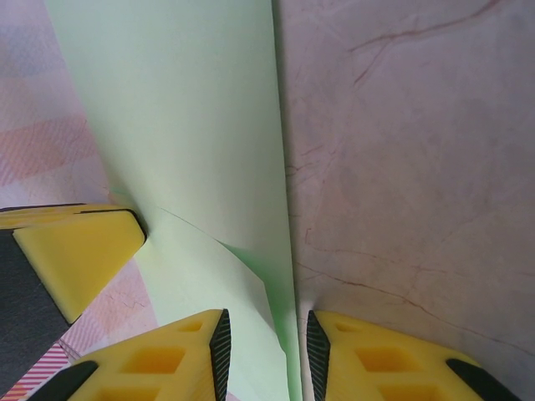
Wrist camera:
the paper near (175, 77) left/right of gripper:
Left.
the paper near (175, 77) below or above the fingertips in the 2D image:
Above.
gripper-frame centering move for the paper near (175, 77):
24mm left / 64mm up.
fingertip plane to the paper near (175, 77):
22mm.
